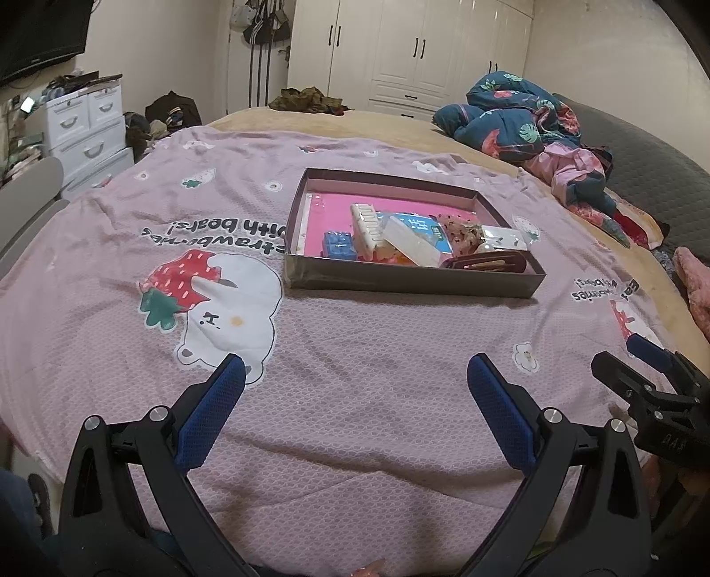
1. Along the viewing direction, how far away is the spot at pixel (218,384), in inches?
3in
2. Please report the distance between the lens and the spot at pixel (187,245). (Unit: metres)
0.28m
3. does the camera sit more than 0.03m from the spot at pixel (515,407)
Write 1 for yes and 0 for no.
1
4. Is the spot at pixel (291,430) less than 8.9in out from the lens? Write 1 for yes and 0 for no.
1
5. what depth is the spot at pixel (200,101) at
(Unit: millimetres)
2158mm
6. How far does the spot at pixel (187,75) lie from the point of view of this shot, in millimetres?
1687mm
